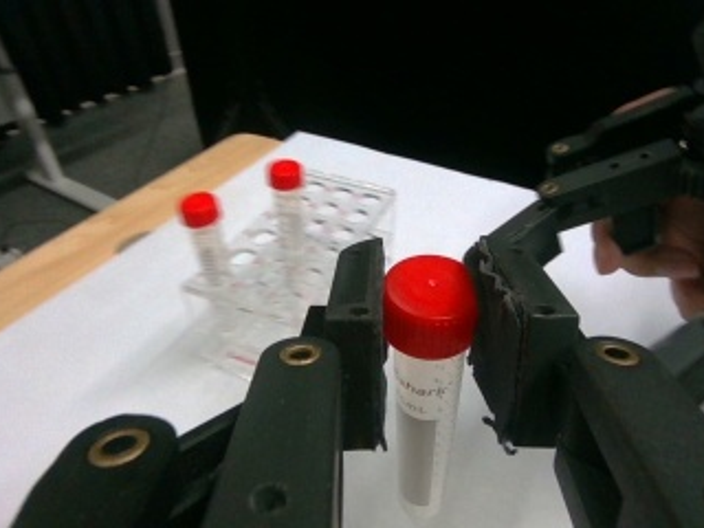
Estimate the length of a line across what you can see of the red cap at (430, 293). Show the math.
Real size ≈ 2.0 cm
Edge pixels: (430, 256), (430, 359)
Apparent size = 359 - 256 = 103 px
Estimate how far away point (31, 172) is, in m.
1.652
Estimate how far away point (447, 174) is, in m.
0.537
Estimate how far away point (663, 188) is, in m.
0.174
